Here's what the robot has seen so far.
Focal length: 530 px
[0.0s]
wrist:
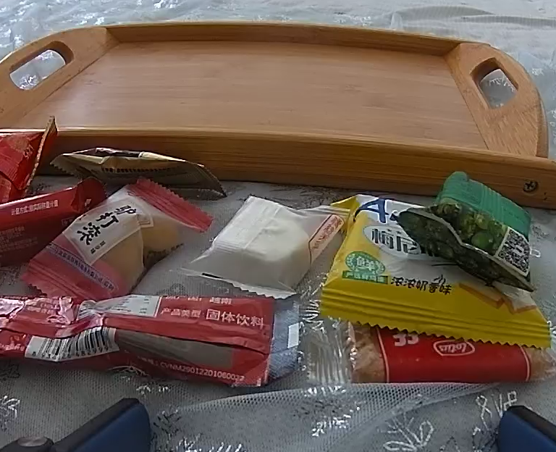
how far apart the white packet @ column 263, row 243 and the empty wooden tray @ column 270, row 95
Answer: approx. 17.8 centimeters
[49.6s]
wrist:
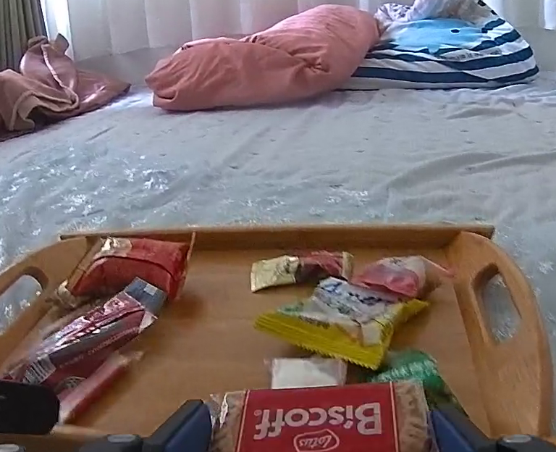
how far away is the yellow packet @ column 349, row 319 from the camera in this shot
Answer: approx. 29.3 centimeters
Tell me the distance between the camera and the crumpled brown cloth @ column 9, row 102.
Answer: approx. 123.8 centimeters
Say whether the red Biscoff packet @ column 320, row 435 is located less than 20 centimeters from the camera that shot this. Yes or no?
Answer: yes
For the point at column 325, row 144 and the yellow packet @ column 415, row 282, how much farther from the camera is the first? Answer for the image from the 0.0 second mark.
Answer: approx. 7.9 centimeters
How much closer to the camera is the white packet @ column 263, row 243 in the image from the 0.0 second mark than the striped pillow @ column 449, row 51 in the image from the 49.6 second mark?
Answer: 104.8 centimeters
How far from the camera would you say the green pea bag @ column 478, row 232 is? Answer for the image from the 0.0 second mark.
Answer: approx. 16.4 centimeters
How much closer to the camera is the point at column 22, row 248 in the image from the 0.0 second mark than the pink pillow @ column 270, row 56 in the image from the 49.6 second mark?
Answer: 94.3 centimeters
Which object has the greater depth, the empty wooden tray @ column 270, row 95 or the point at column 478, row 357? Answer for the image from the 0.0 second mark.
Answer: the empty wooden tray @ column 270, row 95
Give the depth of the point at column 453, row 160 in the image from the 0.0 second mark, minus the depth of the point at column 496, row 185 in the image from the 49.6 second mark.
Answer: -32.5 centimeters
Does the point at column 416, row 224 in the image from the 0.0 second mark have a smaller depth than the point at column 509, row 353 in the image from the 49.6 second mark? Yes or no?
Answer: yes
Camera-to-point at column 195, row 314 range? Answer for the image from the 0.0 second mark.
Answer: approx. 16.4 centimeters
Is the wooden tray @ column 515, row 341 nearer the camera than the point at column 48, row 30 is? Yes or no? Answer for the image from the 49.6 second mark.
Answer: yes
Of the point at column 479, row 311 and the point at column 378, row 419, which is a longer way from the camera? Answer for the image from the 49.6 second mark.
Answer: the point at column 479, row 311
